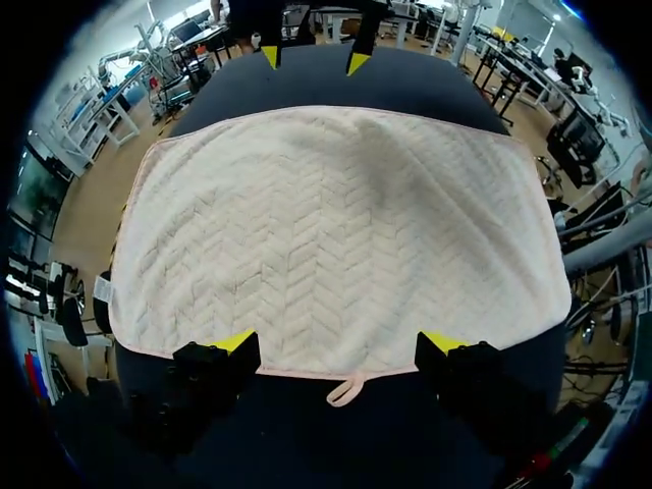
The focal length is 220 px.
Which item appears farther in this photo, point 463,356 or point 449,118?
point 449,118

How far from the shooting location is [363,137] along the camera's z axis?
242mm

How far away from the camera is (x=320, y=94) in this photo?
28.4 centimetres

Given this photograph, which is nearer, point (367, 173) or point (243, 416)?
point (243, 416)

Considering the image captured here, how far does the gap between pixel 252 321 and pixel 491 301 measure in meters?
0.244

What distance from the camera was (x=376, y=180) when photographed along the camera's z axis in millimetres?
223

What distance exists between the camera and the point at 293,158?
0.749 feet

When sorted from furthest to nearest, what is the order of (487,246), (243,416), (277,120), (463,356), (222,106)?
(222,106)
(277,120)
(487,246)
(243,416)
(463,356)

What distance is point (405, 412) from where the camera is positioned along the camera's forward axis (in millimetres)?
155

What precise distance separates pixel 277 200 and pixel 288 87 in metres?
0.258

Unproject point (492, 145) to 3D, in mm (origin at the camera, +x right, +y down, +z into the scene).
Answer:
(265, -180, 256)

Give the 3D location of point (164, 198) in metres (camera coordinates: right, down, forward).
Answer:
(-0.225, -0.072, 0.214)

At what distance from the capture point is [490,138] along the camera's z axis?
0.858 feet

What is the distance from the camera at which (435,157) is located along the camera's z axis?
0.237 m

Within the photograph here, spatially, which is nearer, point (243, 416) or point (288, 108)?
point (243, 416)

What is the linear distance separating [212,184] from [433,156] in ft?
0.905

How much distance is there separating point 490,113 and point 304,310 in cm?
50.9

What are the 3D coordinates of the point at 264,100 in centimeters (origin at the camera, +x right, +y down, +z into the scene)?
(-11.8, -25.7, 28.4)

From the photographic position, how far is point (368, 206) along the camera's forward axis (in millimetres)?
214

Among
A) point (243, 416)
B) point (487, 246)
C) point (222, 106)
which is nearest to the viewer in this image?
point (243, 416)

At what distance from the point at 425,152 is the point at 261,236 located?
222 millimetres

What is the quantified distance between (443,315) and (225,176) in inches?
11.02

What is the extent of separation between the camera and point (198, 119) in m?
0.280
